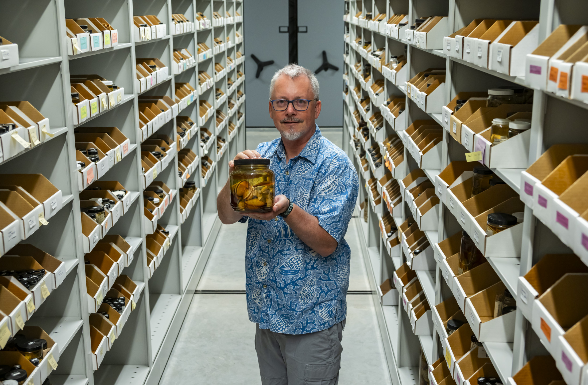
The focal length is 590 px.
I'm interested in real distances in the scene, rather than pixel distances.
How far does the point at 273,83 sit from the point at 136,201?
163 cm

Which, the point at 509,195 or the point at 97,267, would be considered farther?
the point at 97,267

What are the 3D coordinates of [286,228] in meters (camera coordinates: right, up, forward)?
(-0.03, -0.14, 2.34)

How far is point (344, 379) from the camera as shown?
3.98 meters

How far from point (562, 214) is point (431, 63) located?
254 centimetres

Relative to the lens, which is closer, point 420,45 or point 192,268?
point 420,45

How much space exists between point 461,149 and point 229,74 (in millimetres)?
6585

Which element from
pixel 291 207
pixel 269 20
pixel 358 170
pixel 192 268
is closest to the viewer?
pixel 291 207

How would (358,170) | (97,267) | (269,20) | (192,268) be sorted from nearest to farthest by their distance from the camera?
(97,267) → (192,268) → (358,170) → (269,20)

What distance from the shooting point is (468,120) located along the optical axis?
88.2 inches

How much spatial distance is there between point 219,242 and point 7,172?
173 inches

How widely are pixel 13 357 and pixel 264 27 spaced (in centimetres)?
1162

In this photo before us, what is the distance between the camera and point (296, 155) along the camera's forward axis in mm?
2408

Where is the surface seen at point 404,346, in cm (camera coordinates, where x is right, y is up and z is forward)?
(72, -99, 385)

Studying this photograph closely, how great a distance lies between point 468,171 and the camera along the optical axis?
2559 millimetres

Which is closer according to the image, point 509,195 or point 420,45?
point 509,195

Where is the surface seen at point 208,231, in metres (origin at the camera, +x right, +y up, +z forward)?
(-0.94, -0.42, 6.53)

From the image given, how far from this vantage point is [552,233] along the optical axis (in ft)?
5.35

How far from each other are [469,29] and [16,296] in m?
2.01

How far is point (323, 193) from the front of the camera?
90.1 inches

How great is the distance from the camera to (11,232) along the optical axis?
191 centimetres

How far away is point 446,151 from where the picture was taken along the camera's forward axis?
8.82 feet

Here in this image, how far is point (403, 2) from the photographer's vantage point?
15.6ft
